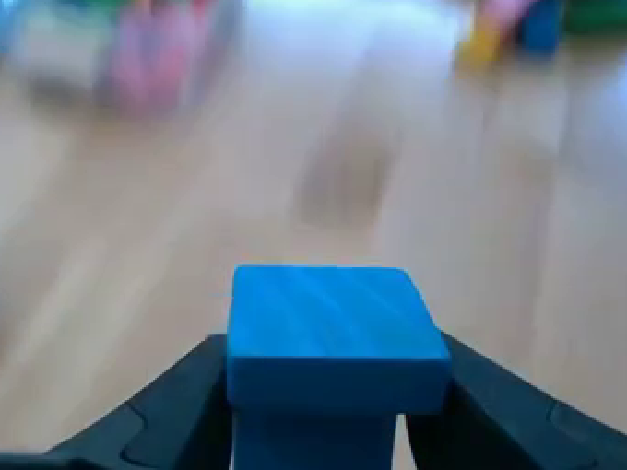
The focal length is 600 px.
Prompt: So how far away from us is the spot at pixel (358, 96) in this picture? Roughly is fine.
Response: 417 mm

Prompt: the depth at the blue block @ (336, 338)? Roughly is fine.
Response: 84 mm

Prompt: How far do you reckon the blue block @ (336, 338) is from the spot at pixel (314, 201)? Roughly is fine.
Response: 270 mm

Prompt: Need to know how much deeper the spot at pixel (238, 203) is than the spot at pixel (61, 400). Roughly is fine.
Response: 86 mm

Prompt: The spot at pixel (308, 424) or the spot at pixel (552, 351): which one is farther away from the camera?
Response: the spot at pixel (552, 351)

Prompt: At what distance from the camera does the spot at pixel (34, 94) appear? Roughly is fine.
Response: 385 mm

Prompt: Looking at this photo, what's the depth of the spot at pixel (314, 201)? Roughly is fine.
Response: 352 mm

